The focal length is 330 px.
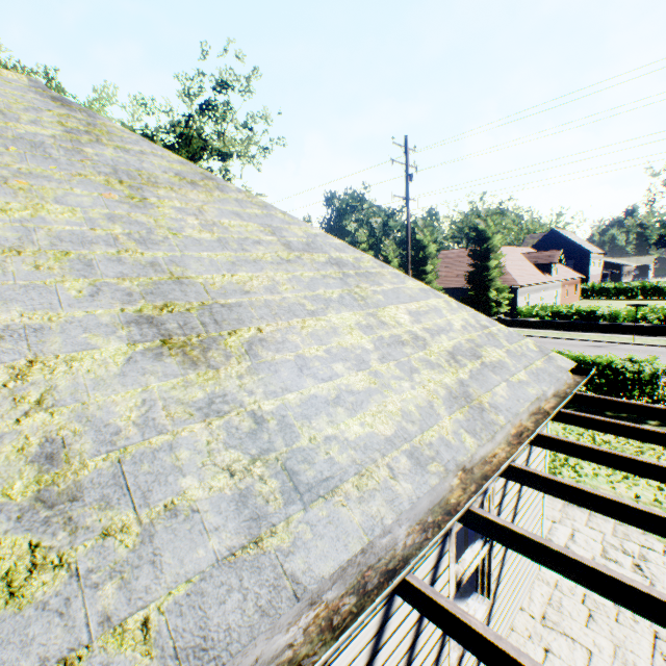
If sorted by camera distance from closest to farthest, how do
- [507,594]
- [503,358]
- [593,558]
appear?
1. [503,358]
2. [507,594]
3. [593,558]

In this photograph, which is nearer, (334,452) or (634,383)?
(334,452)

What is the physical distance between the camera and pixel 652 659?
418cm

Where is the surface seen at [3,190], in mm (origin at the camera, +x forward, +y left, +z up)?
(2746, 2716, 1171)

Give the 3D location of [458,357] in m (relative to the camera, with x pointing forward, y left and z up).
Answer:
(3.73, -1.41, -0.27)

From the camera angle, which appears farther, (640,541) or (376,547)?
(640,541)

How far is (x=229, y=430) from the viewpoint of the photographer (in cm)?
200

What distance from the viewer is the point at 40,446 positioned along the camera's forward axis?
5.11ft

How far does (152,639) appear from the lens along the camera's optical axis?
4.12ft

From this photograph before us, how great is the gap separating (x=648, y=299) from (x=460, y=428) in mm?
60314

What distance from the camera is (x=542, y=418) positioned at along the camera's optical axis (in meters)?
3.70

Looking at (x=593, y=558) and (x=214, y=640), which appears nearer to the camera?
(x=214, y=640)

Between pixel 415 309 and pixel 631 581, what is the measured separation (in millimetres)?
2944

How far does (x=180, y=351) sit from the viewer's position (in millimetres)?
2277

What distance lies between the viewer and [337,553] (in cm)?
174

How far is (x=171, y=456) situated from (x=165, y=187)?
3371 mm

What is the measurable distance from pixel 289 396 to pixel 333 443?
44 centimetres

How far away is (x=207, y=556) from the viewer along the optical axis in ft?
4.95

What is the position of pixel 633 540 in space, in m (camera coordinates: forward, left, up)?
(5.98, -5.39, -3.73)

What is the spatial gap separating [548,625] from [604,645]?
0.61 meters

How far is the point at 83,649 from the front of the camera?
117 cm

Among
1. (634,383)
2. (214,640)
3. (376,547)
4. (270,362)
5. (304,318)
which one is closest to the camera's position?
(214,640)

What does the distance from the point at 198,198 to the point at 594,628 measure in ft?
25.4
